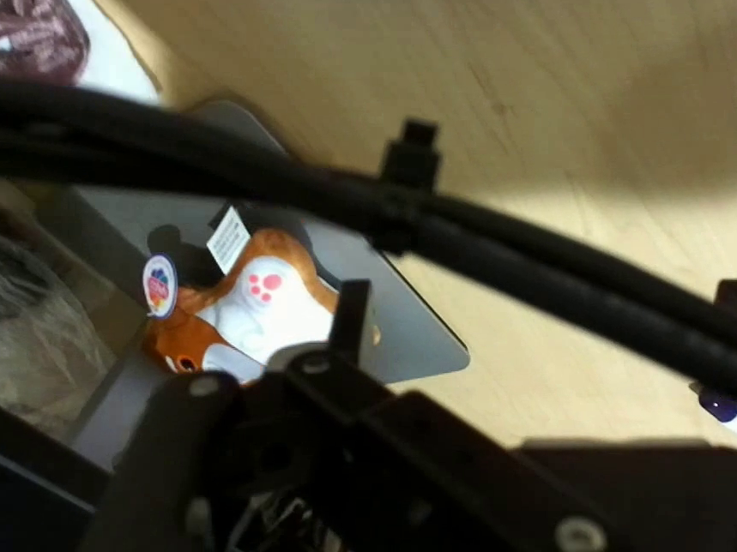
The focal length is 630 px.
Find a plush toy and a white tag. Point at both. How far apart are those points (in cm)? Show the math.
Plush toy: pixel (262, 313), depth: about 32.9 cm
White tag: pixel (228, 240), depth: about 34.6 cm
Offset in the image plane: about 4.5 cm
Depth offset = 34.6 - 32.9 = 1.7 cm
Straight-line distance = sqrt(offset in the image plane^2 + depth offset^2) = sqrt(4.5^2 + 1.7^2) = 4.8 cm
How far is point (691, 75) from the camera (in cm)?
25.8
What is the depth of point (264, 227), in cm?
35.3
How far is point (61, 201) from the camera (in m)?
0.387
